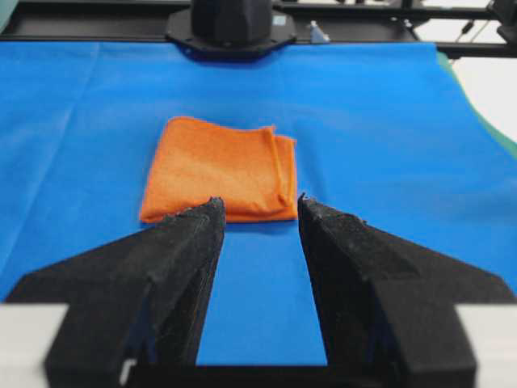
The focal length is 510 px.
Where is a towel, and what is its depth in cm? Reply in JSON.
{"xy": [220, 169], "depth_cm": 54.0}
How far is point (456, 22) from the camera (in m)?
0.97
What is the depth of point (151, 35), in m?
0.87
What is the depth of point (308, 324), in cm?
41.0
